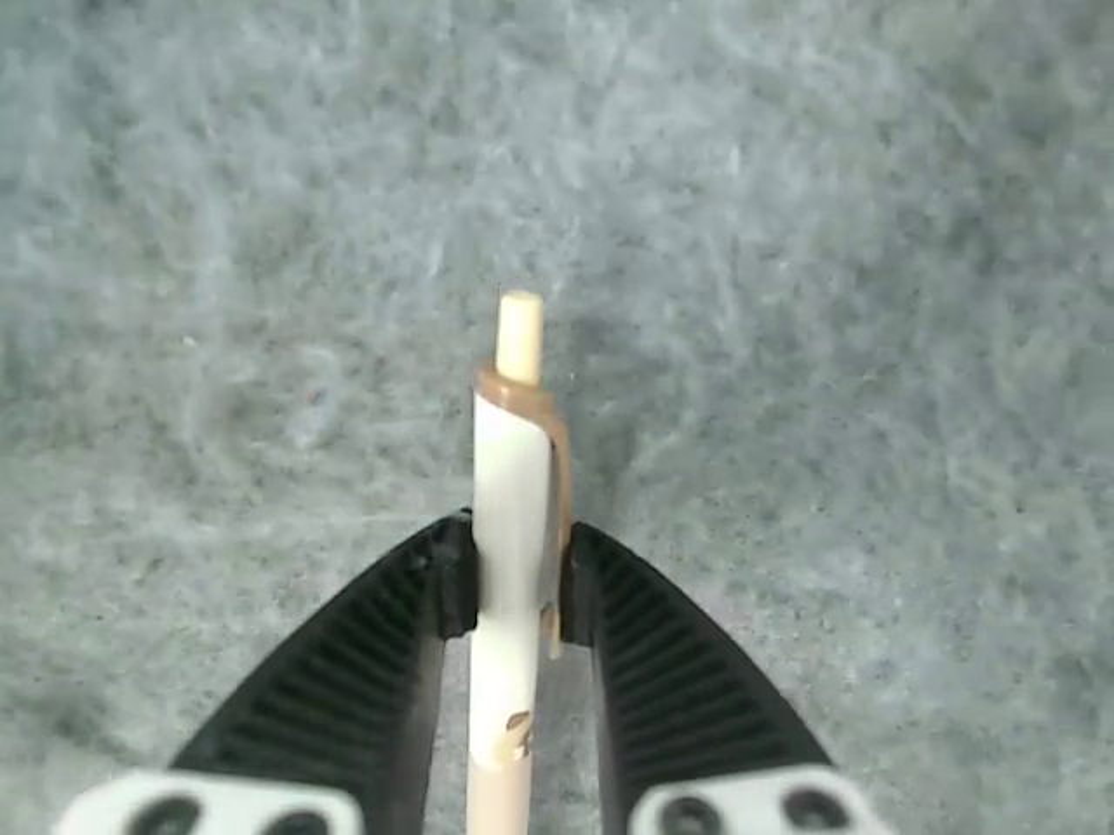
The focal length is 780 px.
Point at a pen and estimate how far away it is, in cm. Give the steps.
Position in the image: (516, 522)
Edge pixels: (480, 562), (560, 563)
Size in pixels = √((560 - 480)² + (563 - 562)²) = 80 px
Real size ≈ 1.3 cm
Depth = focal length · real size / size in pixels = 780 · 1.3 / 80 = 12.7 cm
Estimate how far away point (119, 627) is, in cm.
14.1
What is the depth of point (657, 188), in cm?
11.8
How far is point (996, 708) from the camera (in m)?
0.150
